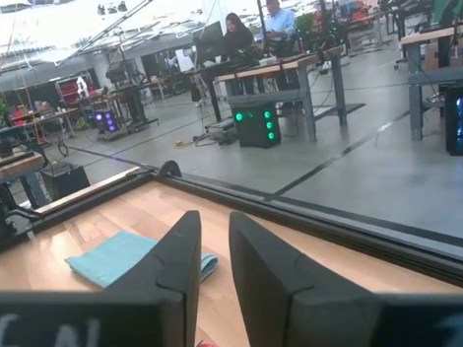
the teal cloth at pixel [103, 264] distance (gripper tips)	40.4 centimeters
